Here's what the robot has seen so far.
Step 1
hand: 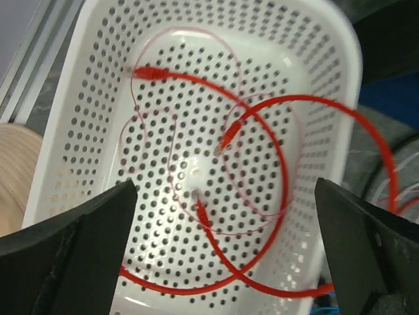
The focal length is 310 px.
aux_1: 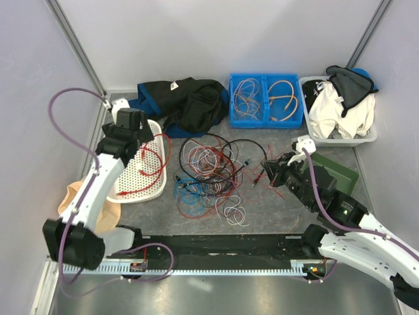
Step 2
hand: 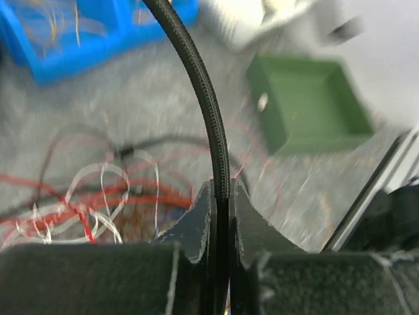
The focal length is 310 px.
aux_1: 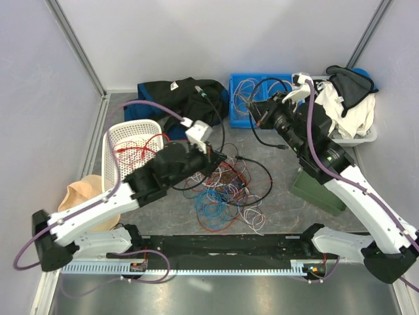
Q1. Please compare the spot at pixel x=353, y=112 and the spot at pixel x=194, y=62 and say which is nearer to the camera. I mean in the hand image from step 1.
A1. The spot at pixel x=353, y=112.

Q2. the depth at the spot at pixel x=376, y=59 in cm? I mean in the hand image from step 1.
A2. 27.1 cm.

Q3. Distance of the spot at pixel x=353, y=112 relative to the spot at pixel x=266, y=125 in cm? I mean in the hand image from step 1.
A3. 10.3 cm.

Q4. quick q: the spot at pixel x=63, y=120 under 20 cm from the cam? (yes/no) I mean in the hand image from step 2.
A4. No.

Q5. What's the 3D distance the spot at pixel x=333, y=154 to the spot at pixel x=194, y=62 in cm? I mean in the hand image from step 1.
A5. 17.8 cm.

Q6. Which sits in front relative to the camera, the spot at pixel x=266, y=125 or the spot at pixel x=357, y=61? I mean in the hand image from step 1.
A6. The spot at pixel x=357, y=61.

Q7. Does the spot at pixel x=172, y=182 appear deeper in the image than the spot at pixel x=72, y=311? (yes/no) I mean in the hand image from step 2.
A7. Yes.

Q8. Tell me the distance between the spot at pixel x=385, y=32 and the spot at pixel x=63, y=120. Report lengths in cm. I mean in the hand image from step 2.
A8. 61.7 cm.

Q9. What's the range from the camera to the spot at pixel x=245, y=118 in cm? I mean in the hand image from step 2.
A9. 55.5 cm.

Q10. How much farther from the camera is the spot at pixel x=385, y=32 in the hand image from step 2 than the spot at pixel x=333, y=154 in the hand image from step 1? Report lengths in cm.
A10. 34.9 cm.

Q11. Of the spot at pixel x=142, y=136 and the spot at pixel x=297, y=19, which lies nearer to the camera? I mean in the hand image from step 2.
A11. The spot at pixel x=142, y=136.

